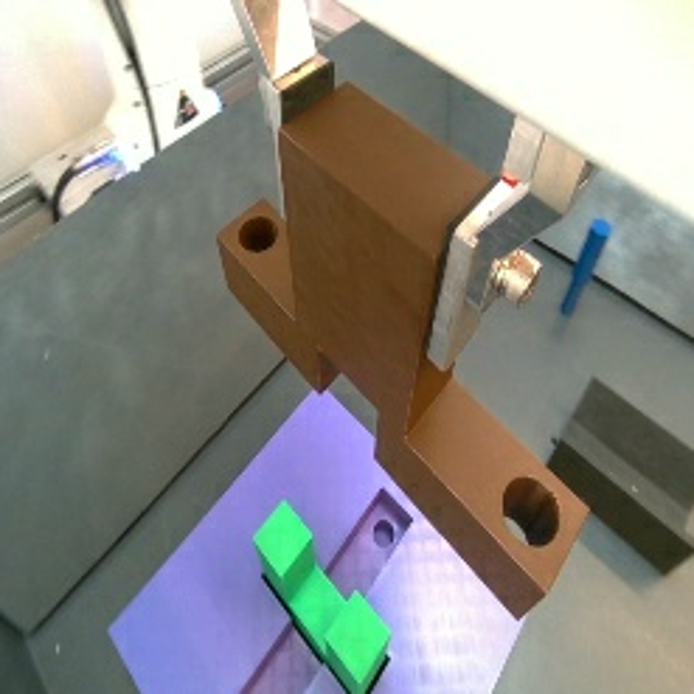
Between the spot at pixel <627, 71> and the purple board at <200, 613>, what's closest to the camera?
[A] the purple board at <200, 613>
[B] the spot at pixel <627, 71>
[B]
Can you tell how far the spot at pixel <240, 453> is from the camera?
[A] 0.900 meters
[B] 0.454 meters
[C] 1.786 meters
[B]
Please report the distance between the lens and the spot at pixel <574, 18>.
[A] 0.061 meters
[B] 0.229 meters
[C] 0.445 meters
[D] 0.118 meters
[A]
